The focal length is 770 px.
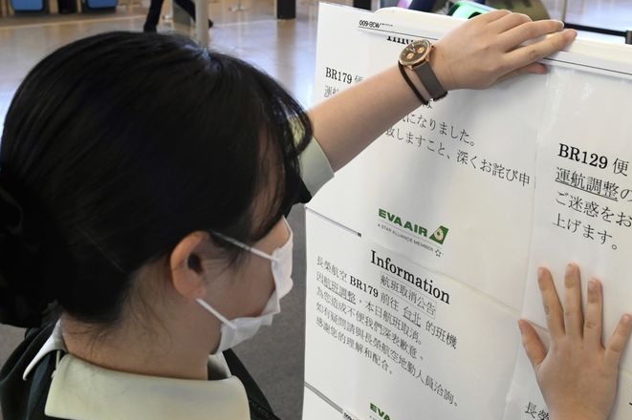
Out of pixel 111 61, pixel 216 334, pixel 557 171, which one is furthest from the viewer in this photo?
pixel 557 171

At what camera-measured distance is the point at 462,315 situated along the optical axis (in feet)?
4.24

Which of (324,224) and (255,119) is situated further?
(324,224)

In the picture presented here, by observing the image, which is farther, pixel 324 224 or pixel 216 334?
pixel 324 224

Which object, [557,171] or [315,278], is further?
[315,278]

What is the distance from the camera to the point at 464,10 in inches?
69.4

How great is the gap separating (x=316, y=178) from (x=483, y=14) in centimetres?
37

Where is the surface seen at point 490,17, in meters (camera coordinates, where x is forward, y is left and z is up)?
(1.15, -0.26, 0.29)

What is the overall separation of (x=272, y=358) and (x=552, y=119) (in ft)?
6.38

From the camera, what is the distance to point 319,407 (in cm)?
174

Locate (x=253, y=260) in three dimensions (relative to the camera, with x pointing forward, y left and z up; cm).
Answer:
(91, 7, -6)

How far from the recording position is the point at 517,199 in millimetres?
1164

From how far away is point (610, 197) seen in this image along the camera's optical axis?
103cm

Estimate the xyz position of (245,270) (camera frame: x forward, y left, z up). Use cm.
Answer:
(90, 8, -7)

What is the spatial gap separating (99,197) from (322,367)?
104 centimetres

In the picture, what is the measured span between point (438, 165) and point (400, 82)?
163 mm

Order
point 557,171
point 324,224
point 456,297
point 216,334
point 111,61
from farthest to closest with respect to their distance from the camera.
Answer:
point 324,224 → point 456,297 → point 557,171 → point 216,334 → point 111,61

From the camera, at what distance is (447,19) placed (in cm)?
128

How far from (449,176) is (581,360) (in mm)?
365

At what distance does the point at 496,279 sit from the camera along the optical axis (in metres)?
1.22

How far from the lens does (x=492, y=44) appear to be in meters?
1.11

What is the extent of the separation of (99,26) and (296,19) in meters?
2.55

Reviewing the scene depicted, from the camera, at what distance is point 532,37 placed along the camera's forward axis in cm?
110
